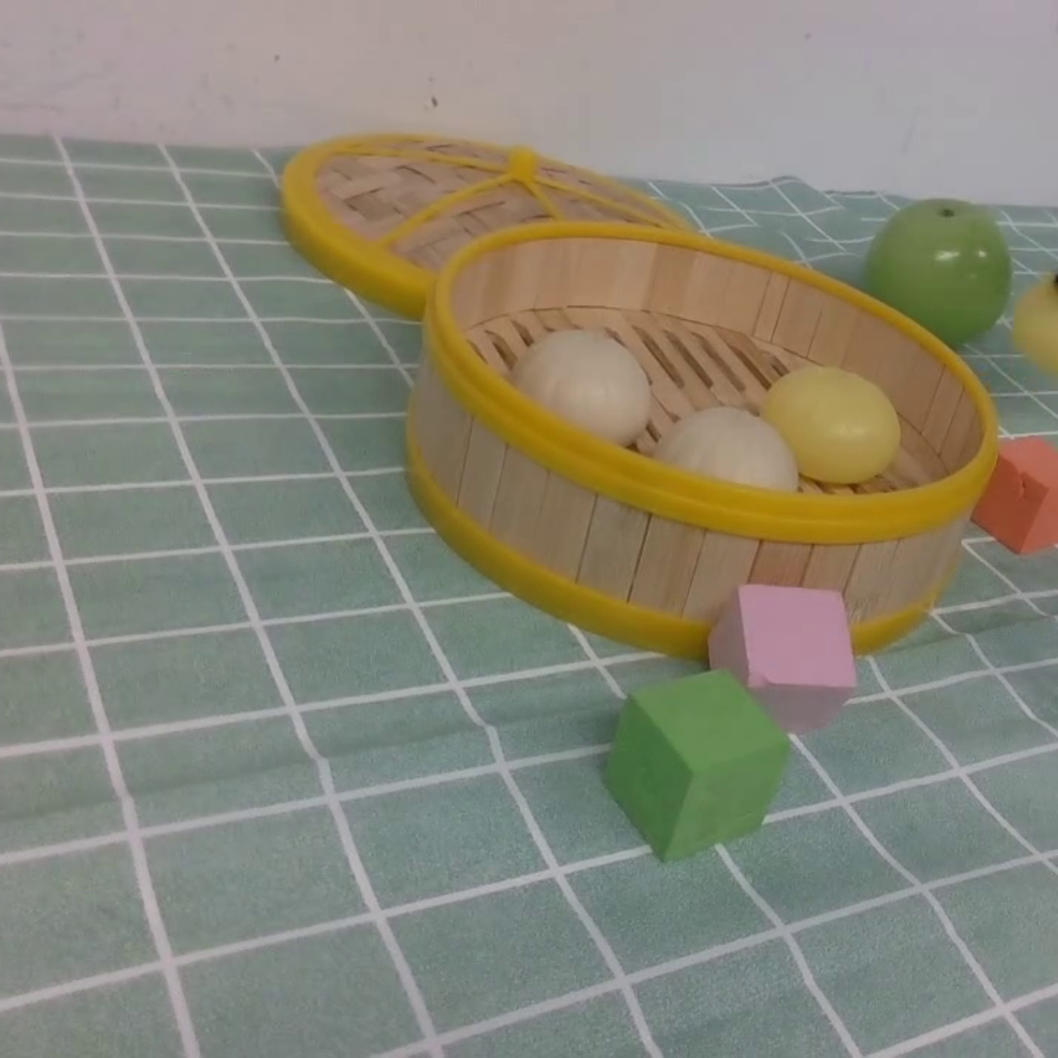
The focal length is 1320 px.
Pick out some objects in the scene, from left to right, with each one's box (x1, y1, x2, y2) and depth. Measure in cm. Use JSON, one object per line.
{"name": "round wooden lid", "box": [282, 134, 691, 317], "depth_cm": 62.7}
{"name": "round wooden box", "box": [407, 223, 996, 657], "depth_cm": 42.1}
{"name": "white ball", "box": [511, 329, 651, 445], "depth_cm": 46.4}
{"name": "green cube", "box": [605, 670, 789, 861], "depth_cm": 34.8}
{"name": "white ball", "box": [654, 406, 799, 491], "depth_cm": 44.4}
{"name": "pink cube", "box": [708, 585, 857, 733], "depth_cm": 40.1}
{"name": "green ball", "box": [864, 198, 1012, 348], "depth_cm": 69.9}

